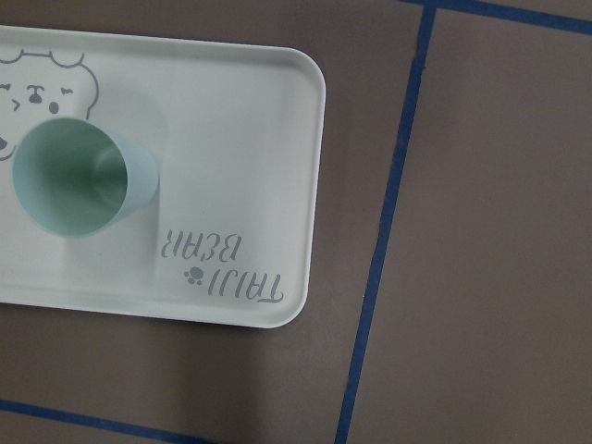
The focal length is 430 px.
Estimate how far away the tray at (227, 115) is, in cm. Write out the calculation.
Real size ≈ 22.5 cm
Opposite edges: (142, 316), (164, 39)
Apparent size = √((164 − 142)² + (316 − 39)²) = 278 px
Distance from the camera = focal length × real size ÷ apparent size = 430 × 22.5 ÷ 278 = 34.8 cm
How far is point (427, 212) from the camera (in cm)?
35.0
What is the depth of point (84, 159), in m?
0.333
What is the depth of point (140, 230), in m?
0.356
